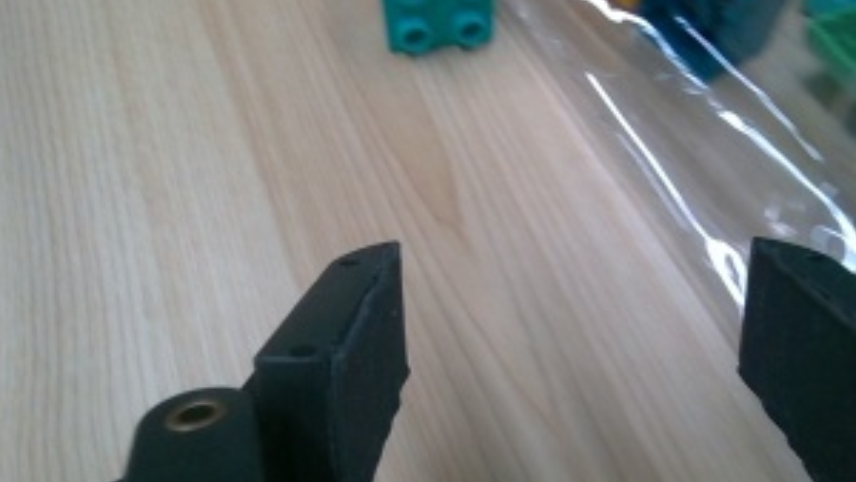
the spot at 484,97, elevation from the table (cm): 0.0
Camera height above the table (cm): 12.8
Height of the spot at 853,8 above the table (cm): 1.6
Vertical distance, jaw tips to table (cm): 3.0
